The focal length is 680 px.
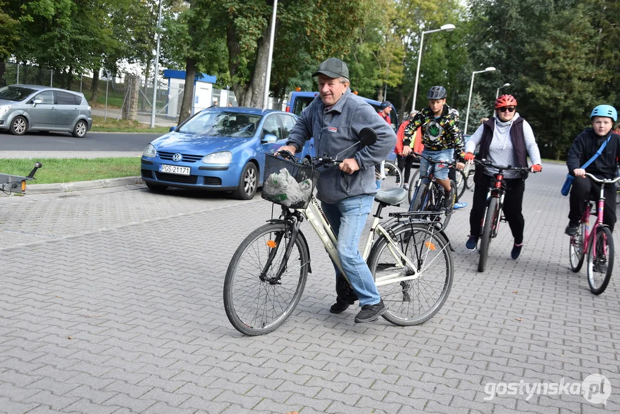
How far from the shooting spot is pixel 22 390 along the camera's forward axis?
3.62 m

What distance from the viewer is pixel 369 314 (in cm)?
494

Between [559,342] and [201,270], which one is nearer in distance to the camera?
[559,342]

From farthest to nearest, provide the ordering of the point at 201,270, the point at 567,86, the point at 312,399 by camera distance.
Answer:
the point at 567,86
the point at 201,270
the point at 312,399

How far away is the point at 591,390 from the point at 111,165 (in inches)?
484

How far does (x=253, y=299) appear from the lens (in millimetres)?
4727

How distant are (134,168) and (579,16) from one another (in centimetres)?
4856

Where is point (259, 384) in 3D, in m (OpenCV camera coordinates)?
(-0.29, 1.03, 3.95)

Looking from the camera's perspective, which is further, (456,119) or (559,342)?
(456,119)

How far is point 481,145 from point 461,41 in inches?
2682

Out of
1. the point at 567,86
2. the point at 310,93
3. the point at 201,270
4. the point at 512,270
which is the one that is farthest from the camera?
the point at 567,86

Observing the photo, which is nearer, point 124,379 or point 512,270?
point 124,379

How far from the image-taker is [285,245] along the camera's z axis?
475 centimetres

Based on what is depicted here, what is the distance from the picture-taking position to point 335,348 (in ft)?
15.4

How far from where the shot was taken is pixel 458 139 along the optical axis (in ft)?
29.5

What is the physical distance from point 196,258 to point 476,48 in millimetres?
60911

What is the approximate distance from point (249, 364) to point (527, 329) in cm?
251

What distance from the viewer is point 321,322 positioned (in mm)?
5289

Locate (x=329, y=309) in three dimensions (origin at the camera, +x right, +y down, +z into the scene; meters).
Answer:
(0.16, 0.85, 5.66)

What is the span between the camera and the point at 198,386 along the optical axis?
3859 millimetres

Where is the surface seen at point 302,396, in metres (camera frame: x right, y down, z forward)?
(-0.04, 1.07, 3.83)

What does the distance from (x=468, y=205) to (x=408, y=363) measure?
10.4 metres

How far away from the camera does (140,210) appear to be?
32.9 ft
